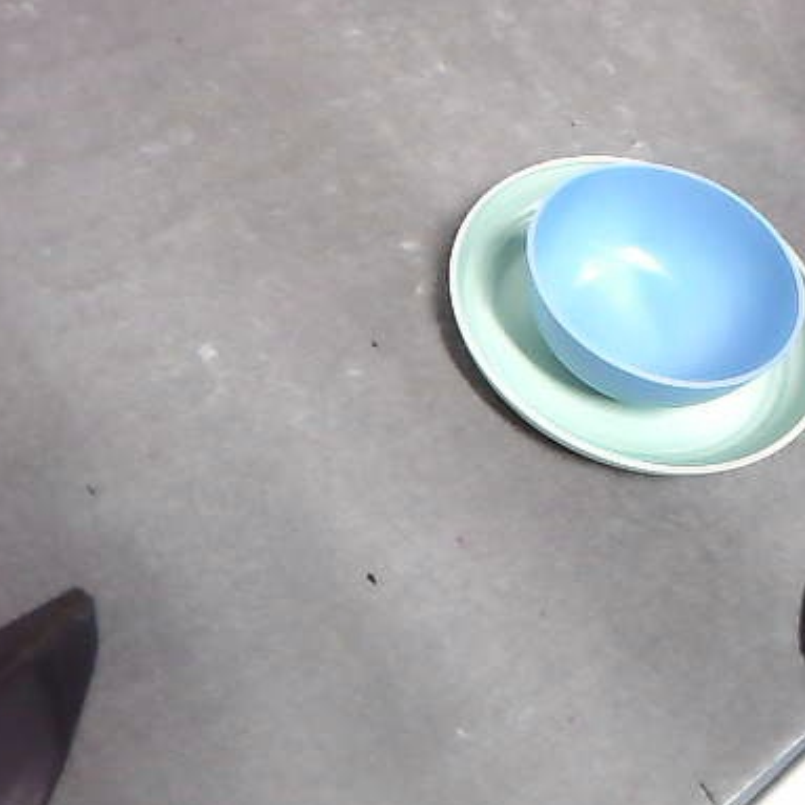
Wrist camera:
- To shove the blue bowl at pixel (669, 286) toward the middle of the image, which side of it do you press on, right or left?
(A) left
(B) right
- B
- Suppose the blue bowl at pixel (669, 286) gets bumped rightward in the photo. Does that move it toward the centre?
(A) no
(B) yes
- A
